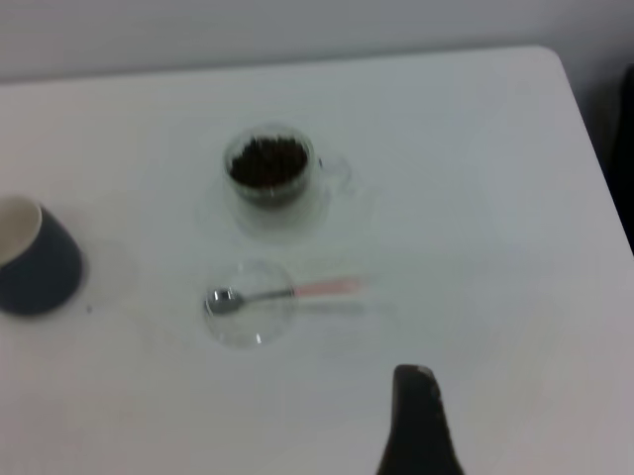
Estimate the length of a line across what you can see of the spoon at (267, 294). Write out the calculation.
True span ≈ 14.4 cm
Opposite edges: (205, 303), (357, 282)
Span in pixels = sqrt((357 - 205)^2 + (303 - 282)^2) = 153 px
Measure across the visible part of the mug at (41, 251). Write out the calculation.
True span ≈ 10.2 cm
Opposite edges: (41, 206), (41, 313)
Span in pixels = 313 - 206 = 107 px
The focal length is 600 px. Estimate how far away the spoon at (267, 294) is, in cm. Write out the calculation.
Depth = focal length * true span / span in pixels = 600 * 14.4 / 153 = 56.5 cm
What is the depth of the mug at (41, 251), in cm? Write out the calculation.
Depth = focal length * true span / span in pixels = 600 * 10.2 / 107 = 57.2 cm
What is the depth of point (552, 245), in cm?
57.3
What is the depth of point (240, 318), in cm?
55.5
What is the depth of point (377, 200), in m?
0.621
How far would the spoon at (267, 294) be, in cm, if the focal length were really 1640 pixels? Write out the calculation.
Depth = focal length * true span / span in pixels = 1640 * 14.4 / 153 = 154.4 cm
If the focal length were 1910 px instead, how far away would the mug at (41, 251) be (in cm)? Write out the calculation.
Depth = focal length * true span / span in pixels = 1910 * 10.2 / 107 = 182.1 cm
